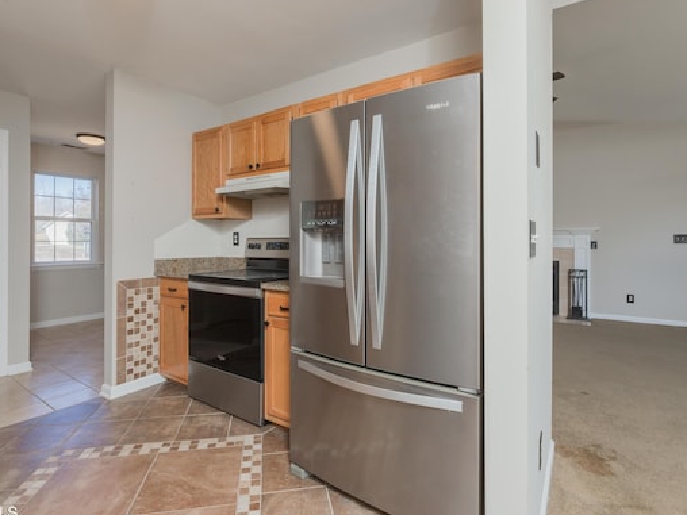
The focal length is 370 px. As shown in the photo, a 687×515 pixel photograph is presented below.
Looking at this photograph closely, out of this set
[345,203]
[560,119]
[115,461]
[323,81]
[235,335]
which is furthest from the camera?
[560,119]

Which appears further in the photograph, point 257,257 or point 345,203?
point 257,257

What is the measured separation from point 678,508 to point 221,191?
3248 millimetres

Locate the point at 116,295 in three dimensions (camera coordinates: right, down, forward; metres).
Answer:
(-1.72, 0.29, 2.74)

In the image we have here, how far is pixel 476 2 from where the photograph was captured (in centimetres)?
203

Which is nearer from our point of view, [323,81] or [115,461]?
[115,461]

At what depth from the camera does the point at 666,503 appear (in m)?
1.72

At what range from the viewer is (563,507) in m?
1.69

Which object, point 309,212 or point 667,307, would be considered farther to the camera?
point 667,307

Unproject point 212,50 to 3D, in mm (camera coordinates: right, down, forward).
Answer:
(-898, -1415, 2493)

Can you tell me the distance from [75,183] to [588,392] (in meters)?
6.60

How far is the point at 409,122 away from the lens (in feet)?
4.74

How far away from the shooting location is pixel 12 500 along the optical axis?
64.3 inches

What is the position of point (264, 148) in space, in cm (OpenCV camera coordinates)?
(-61, -84, 280)

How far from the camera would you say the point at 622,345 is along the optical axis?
4.27 metres

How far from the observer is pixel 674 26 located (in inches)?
104

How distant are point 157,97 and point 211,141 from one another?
54 centimetres

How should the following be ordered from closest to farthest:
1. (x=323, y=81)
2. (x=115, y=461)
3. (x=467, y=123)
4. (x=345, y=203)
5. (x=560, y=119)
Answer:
(x=467, y=123) < (x=345, y=203) < (x=115, y=461) < (x=323, y=81) < (x=560, y=119)

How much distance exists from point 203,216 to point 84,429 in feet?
5.82

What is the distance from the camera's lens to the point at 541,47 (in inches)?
62.4

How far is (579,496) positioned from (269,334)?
1.73 m

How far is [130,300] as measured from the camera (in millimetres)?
2820

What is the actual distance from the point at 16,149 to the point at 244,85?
2.16 metres
